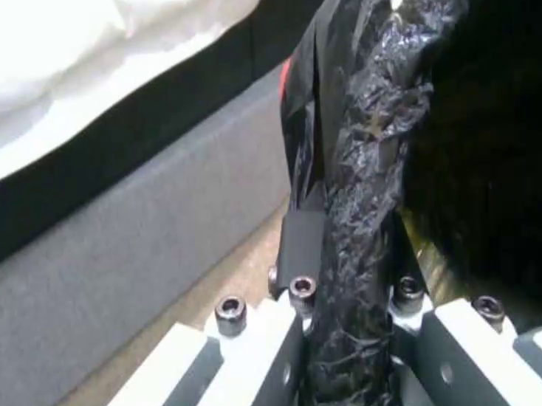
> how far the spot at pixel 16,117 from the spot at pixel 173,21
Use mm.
157
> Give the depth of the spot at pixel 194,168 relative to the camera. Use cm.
50
